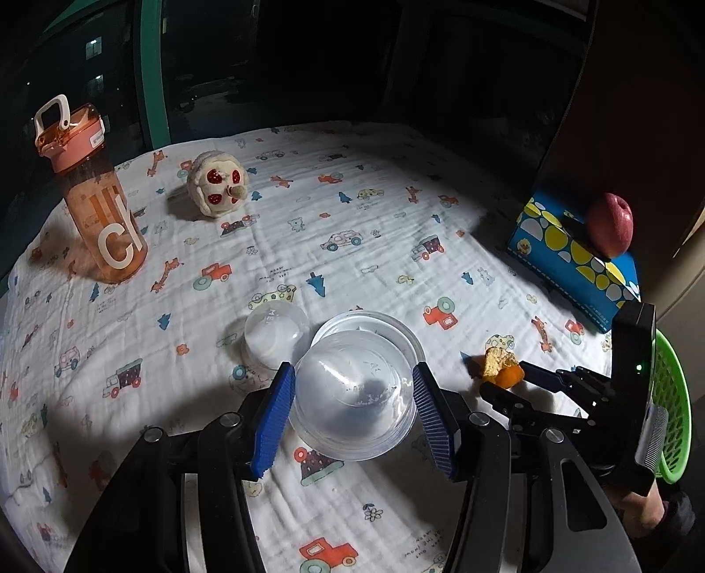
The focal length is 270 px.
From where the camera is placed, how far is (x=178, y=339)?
0.21 meters

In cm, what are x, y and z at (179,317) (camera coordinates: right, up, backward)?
(-16.9, -1.8, -22.8)

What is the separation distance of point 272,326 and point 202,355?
0.07 m

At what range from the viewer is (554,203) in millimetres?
312

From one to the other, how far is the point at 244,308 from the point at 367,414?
0.17 m

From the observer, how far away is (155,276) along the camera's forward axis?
0.832ft

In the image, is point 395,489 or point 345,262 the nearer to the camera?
point 395,489

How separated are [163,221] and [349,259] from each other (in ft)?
0.92

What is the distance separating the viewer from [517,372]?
8.22 inches

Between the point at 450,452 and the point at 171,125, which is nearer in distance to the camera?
the point at 450,452

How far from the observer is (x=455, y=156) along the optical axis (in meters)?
0.56

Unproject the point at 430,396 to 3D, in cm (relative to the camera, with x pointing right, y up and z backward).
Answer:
(3.0, -3.7, -9.5)

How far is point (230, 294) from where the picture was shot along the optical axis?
252mm

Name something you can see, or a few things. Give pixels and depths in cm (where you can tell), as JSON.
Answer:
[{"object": "clear plastic cup", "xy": [354, 397]}, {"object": "small clear cup", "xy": [275, 331]}, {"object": "red apple", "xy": [610, 225]}, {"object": "orange water bottle", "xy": [94, 199]}, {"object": "peel", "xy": [499, 366], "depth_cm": 21.3}, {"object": "plush toy", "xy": [218, 190], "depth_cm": 28.3}]

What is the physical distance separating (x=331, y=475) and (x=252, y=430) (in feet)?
0.42

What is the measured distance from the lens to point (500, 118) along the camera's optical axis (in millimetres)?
462

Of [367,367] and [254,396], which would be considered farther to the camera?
[367,367]

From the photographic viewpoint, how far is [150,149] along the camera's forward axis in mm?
321
